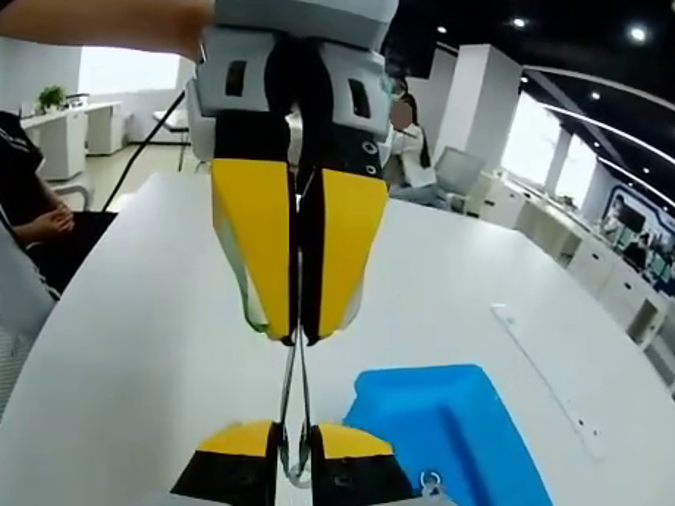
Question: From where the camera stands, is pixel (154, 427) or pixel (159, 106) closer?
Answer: pixel (154, 427)

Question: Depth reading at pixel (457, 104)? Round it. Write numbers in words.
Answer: three hundred eighty-two centimetres

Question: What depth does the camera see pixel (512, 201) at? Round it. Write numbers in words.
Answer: two hundred eighty-two centimetres

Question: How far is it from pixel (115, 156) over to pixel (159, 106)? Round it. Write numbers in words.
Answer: ninety-five centimetres

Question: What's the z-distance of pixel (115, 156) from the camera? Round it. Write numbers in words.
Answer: three hundred sixteen centimetres

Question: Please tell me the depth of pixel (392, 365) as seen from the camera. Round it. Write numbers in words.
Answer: twenty-nine centimetres

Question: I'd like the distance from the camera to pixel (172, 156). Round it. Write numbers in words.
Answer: three hundred thirty-nine centimetres

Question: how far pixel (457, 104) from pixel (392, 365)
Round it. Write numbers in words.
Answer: four hundred forty-eight centimetres

